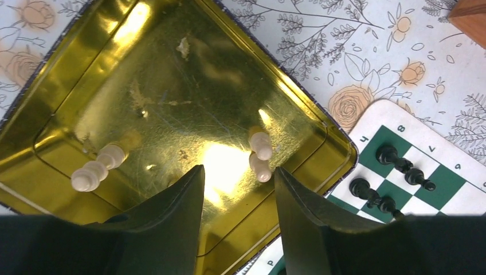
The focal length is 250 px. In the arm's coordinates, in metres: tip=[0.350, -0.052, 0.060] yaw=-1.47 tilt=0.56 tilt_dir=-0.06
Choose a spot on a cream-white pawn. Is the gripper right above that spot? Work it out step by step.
Cream-white pawn: pixel (258, 165)
Spot straight below the gripper: (235, 144)
Error right in the image ≈ 0.017 m
Error up in the image ≈ -0.012 m
Image right, in the arm's axes = (cos(yaw), sin(yaw)) = (cos(-1.47), sin(-1.47)) = (0.101, -0.995)
Image up, in the arm's axes = (-sin(yaw), cos(yaw)) = (0.995, 0.101)
Move = error right × image right + error up × image up = 0.017 × (0.101, -0.995) + (-0.012) × (0.995, 0.101) = (-0.010, -0.018) m
New position = tip + move = (0.350, -0.052) + (-0.010, -0.018) = (0.340, -0.070) m
Length of the move = √((-0.010)² + (-0.018)²) = 0.021 m
Lined up (within 0.02 m)? 0.021 ≥ 0.02, so no
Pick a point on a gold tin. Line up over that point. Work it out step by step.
Gold tin: pixel (157, 83)
Spot straight below the gripper: (235, 144)
Error right in the image ≈ -0.055 m
Error up in the image ≈ 0.048 m
Image right, in the arm's axes = (cos(yaw), sin(yaw)) = (cos(-1.47), sin(-1.47)) = (0.101, -0.995)
Image up, in the arm's axes = (-sin(yaw), cos(yaw)) = (0.995, 0.101)
Move = error right × image right + error up × image up = -0.055 × (0.101, -0.995) + 0.048 × (0.995, 0.101) = (0.042, 0.060) m
New position = tip + move = (0.350, -0.052) + (0.042, 0.060) = (0.392, 0.008) m
Length of the move = √(0.042² + 0.060²) = 0.073 m
Lined up already (within 0.02 m)? 0.073 ≥ 0.02, so no
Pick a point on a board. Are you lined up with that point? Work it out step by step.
Board: pixel (387, 126)
Spot straight below the gripper: (235, 144)
Error right in the image ≈ 0.128 m
Error up in the image ≈ 0.011 m
Image right, in the arm's axes = (cos(yaw), sin(yaw)) = (cos(-1.47), sin(-1.47)) = (0.101, -0.995)
Image up, in the arm's axes = (-sin(yaw), cos(yaw)) = (0.995, 0.101)
Move = error right × image right + error up × image up = 0.128 × (0.101, -0.995) + 0.011 × (0.995, 0.101) = (0.024, -0.126) m
New position = tip + move = (0.350, -0.052) + (0.024, -0.126) = (0.374, -0.178) m
Length of the move = √(0.024² + (-0.126)²) = 0.128 m
Lined up (within 0.02 m)? 0.128 ≥ 0.02, so no
